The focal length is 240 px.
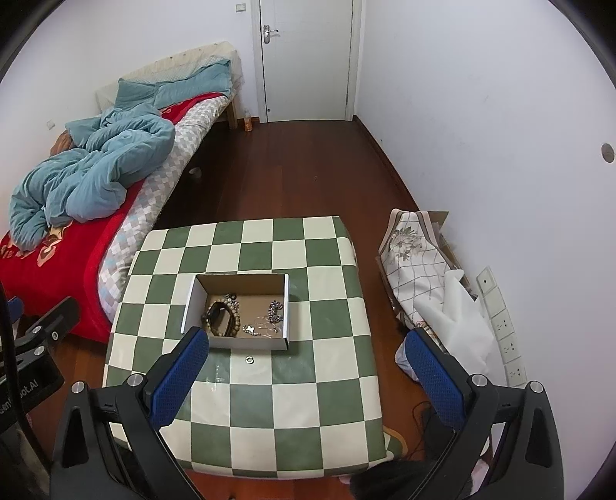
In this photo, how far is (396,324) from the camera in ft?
2.928

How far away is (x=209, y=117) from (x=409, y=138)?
3.952 ft

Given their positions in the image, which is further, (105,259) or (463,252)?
(463,252)

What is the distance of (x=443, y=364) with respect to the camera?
2.95 inches

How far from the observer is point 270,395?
35.6cm

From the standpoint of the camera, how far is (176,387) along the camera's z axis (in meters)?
0.072

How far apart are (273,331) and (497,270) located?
749 mm

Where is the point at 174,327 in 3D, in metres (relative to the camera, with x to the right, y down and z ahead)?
(-0.271, 0.135, 0.422)

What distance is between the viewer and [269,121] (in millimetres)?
2082

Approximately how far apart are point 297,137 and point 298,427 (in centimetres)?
202.3

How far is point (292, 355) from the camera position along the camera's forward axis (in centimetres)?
40.0

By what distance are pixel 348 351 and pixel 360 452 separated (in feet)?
0.624

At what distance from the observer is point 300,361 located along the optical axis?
0.394 meters

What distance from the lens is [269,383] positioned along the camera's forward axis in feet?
1.208

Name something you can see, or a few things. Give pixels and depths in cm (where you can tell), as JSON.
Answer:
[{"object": "white door", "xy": [305, 57], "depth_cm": 153.5}, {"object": "small ring", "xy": [249, 359]}, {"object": "beaded bracelet", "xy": [221, 317]}, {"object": "open cardboard box", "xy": [241, 282], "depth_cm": 43.6}, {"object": "green-and-white checkered table", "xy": [269, 415], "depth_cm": 33.5}]

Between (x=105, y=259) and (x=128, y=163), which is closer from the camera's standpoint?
(x=105, y=259)

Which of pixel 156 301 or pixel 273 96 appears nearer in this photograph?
pixel 156 301

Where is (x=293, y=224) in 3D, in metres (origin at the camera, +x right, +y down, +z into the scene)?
(-0.031, -0.093, 0.589)
